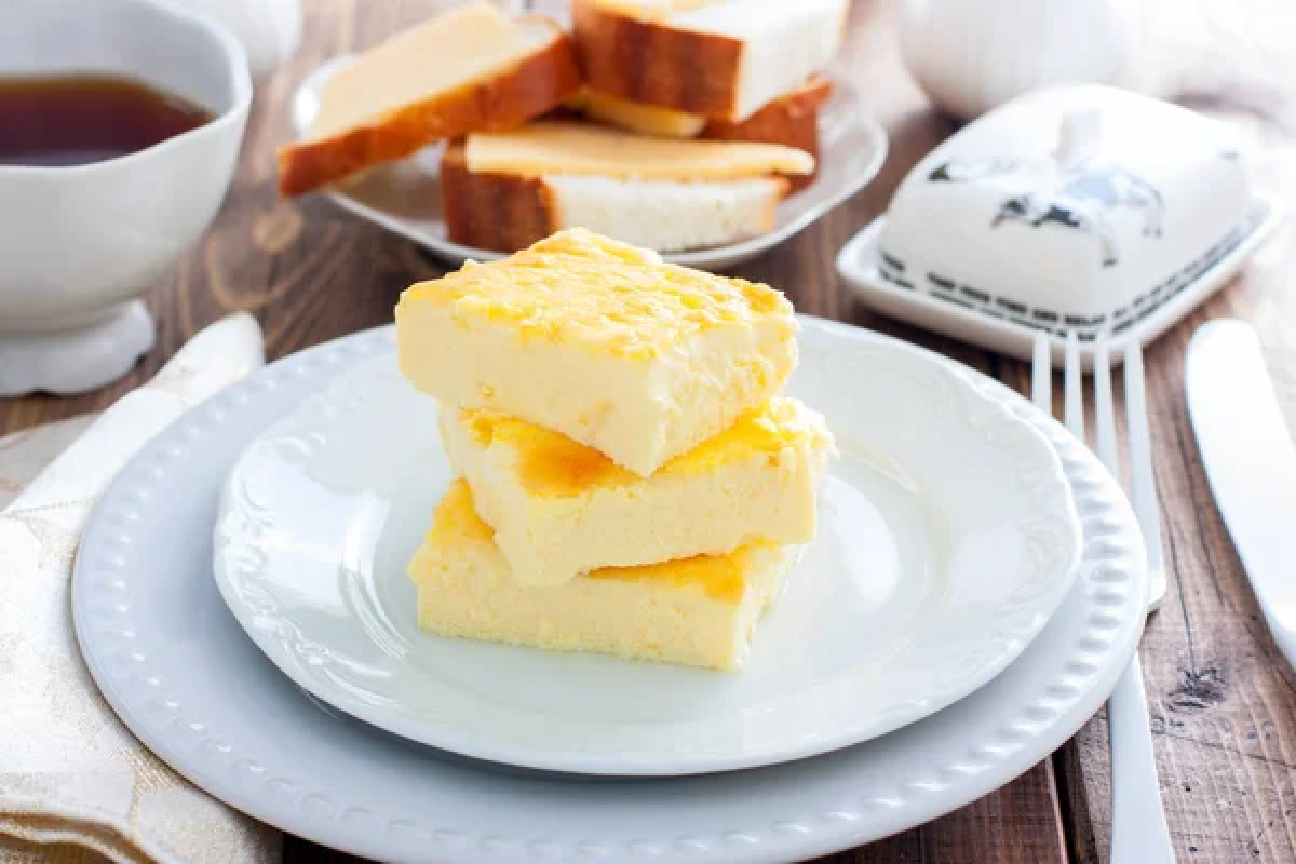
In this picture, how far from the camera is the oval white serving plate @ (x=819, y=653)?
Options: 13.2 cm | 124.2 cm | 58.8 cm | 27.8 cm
58.8 cm
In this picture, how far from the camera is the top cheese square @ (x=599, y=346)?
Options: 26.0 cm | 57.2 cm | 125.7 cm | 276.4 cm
57.2 cm
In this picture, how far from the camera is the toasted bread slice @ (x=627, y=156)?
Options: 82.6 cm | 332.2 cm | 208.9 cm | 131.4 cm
82.6 cm
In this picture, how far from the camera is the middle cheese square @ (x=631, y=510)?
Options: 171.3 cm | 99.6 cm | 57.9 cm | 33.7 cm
57.9 cm
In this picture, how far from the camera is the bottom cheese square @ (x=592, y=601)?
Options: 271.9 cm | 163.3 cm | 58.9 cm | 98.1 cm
58.9 cm
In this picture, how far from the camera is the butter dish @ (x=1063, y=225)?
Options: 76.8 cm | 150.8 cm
76.8 cm
